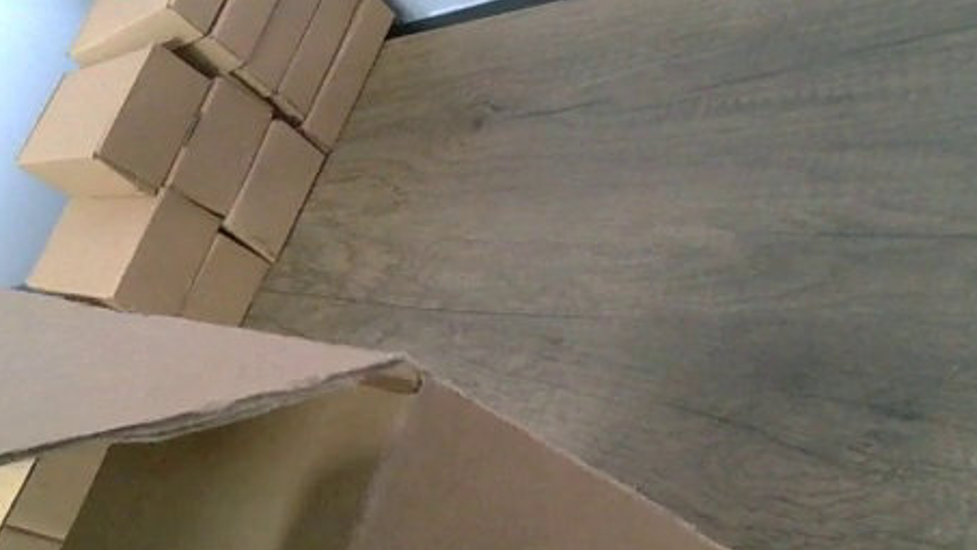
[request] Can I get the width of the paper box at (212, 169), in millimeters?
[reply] 47 millimeters
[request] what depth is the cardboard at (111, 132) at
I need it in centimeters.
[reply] 57.3 centimeters
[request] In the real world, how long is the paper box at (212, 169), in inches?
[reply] 3.6 inches
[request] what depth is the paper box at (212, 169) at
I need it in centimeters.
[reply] 61.7 centimeters
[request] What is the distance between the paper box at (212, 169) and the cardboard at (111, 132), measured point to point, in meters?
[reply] 0.076 meters
